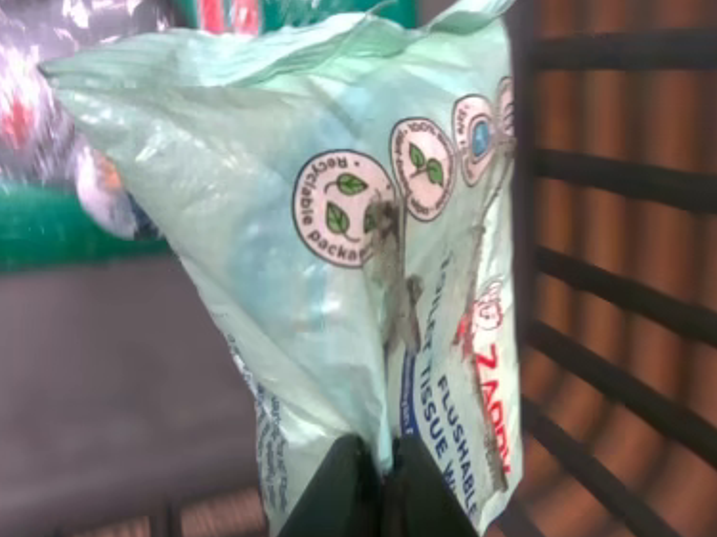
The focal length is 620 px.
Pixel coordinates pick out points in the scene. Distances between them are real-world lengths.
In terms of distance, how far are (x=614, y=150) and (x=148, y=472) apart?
183mm

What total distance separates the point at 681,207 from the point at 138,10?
0.16 metres

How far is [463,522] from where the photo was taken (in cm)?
6.7

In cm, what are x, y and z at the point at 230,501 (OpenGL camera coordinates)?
(-4.3, -7.9, -21.4)

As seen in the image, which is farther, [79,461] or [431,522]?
[79,461]

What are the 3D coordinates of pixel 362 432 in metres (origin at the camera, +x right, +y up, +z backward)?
(0.001, -0.024, -0.090)

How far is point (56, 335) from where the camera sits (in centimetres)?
19.9

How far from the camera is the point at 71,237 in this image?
0.19 m

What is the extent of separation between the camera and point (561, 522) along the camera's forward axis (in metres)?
0.18

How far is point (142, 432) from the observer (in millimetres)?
214

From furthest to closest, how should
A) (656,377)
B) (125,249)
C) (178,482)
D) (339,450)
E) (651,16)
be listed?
(178,482) > (125,249) > (656,377) > (651,16) > (339,450)

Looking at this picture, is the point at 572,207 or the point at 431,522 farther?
the point at 572,207

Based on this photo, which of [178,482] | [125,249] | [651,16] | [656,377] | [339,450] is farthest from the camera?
[178,482]

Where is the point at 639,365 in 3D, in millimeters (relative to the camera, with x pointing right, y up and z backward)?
(83, -29, -181)

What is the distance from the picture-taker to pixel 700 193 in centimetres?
14.8

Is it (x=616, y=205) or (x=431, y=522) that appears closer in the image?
(x=431, y=522)

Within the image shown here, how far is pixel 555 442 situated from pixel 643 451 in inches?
1.19

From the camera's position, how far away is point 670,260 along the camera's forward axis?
0.532ft

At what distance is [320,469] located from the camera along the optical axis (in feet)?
0.27

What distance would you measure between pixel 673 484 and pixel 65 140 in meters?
0.20

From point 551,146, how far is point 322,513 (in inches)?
6.16

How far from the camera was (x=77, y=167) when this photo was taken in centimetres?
18.6

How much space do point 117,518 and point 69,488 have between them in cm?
1.9
